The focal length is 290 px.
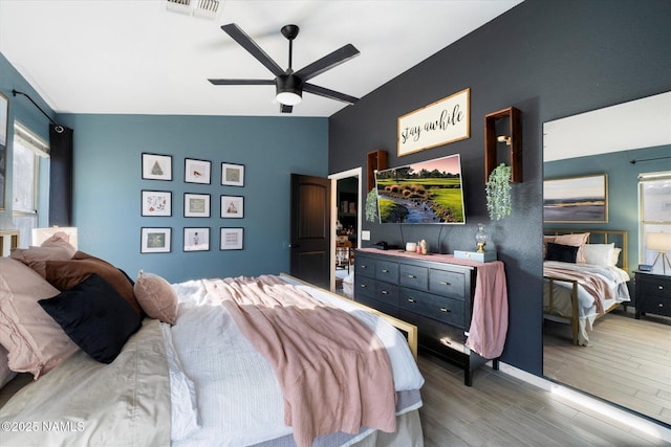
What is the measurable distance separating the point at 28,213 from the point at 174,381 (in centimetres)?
329

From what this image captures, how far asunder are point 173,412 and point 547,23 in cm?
331

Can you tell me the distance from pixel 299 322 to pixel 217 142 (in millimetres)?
3421

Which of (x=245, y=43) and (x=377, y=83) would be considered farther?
(x=377, y=83)

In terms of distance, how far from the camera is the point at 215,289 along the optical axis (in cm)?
236

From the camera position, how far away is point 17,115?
253 centimetres

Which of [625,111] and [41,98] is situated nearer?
[625,111]

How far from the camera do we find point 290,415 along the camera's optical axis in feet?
3.71

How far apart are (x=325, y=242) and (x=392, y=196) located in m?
1.85

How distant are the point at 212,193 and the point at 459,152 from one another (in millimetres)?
3279

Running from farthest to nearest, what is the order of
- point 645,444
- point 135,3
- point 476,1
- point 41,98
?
point 41,98
point 476,1
point 135,3
point 645,444

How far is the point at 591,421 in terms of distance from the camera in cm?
181

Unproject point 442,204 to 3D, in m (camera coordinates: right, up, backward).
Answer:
(1.05, 0.18, -2.79)

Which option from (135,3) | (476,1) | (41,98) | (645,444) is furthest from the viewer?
(41,98)

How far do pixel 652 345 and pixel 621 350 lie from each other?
18cm

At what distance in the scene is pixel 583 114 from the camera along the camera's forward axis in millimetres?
1996

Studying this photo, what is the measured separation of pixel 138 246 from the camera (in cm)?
371

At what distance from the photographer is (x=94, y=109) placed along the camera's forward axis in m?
3.41

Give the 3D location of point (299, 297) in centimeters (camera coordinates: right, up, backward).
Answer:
(-27, -56, -214)

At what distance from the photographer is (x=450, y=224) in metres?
2.93

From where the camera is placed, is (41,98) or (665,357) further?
(41,98)

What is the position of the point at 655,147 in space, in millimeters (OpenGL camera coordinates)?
(1903, 455, -1703)

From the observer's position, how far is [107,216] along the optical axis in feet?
11.7
